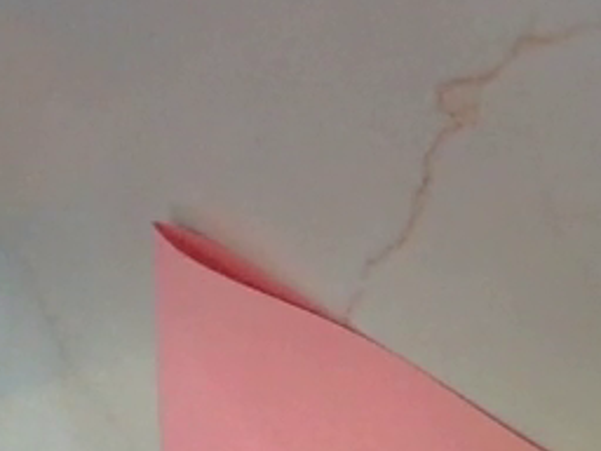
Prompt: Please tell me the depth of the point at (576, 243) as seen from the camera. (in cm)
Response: The depth is 6.6 cm.

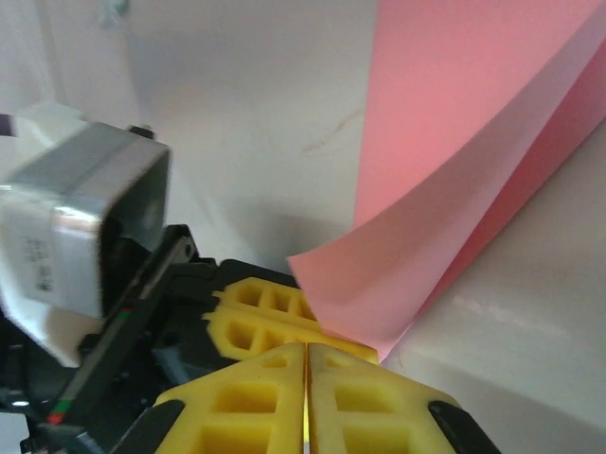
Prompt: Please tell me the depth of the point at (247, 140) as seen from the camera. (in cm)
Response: The depth is 19.2 cm.

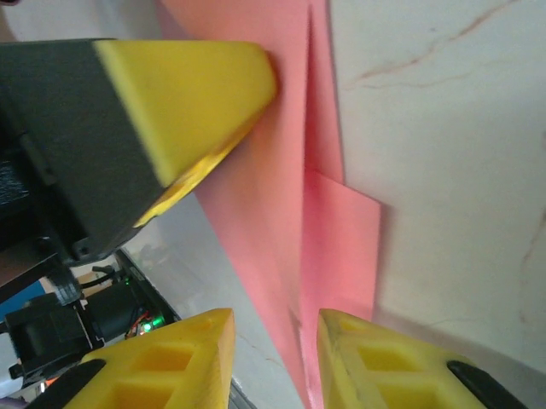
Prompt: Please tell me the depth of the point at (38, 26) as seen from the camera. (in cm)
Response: The depth is 38.1 cm.

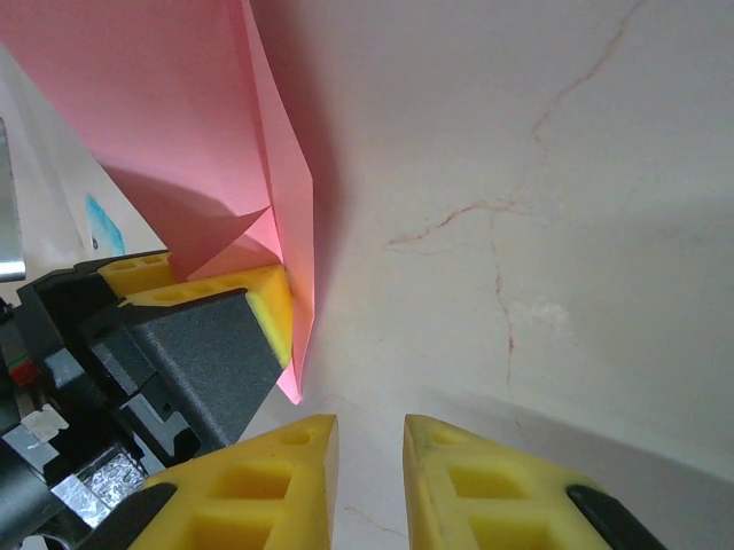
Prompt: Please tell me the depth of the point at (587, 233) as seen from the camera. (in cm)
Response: The depth is 8.7 cm.

